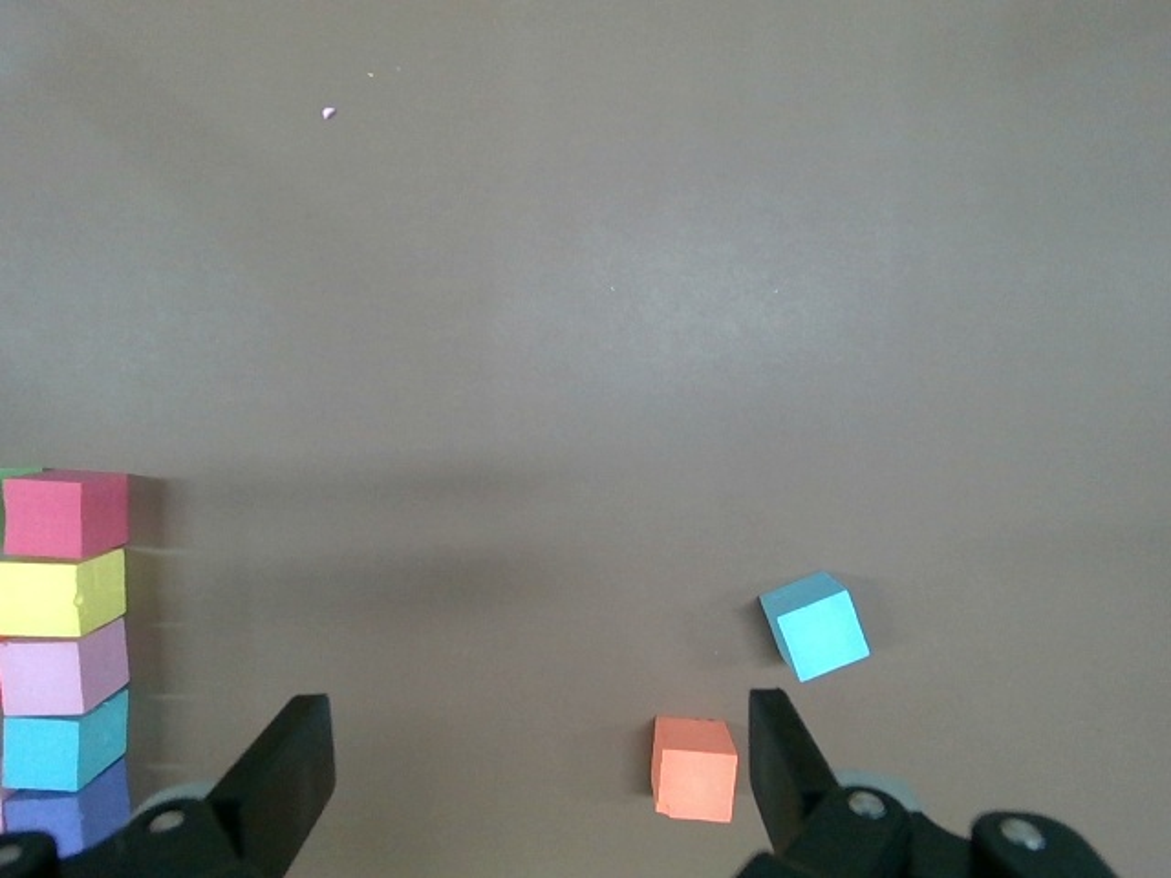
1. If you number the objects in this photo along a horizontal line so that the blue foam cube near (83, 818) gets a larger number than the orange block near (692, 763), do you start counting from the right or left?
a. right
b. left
a.
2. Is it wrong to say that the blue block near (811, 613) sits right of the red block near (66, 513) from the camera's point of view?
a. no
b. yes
a.
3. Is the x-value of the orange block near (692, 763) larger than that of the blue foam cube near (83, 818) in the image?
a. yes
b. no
a.
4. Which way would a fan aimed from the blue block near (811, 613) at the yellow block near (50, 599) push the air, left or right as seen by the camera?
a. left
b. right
a.
